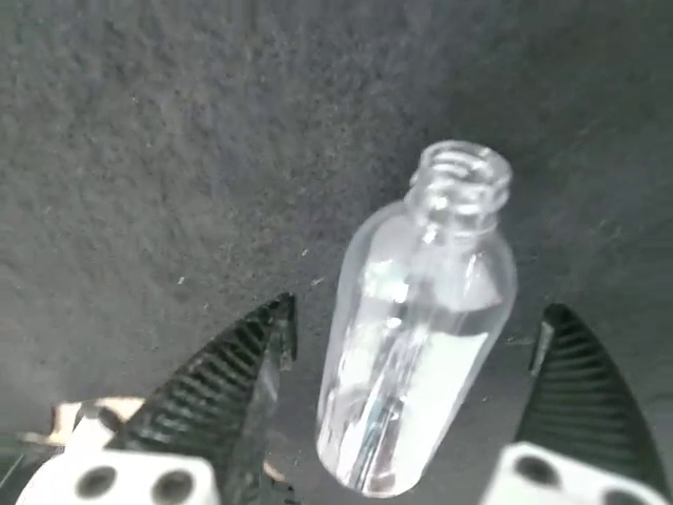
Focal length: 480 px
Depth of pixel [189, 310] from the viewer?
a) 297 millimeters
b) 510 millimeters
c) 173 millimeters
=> c)
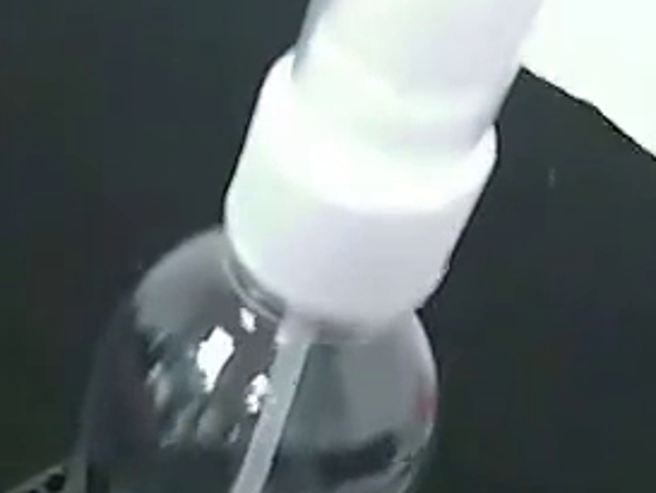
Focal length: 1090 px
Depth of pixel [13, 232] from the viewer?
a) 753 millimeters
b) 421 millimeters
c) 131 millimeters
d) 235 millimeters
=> d)
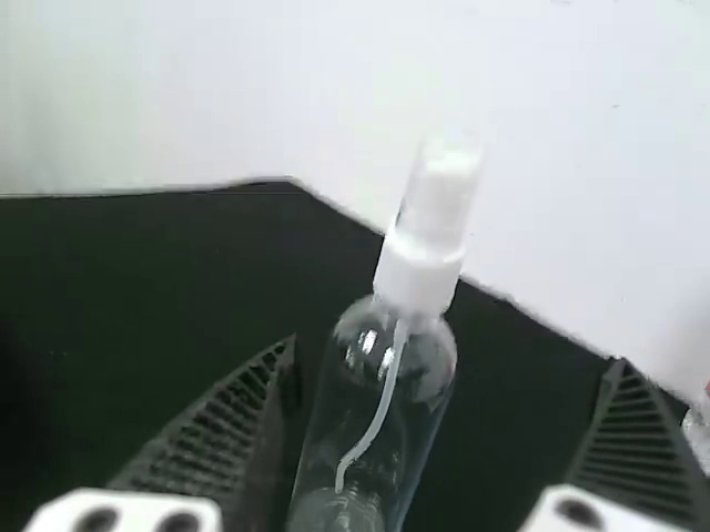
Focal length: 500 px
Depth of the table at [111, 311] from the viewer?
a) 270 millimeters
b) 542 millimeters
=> a)
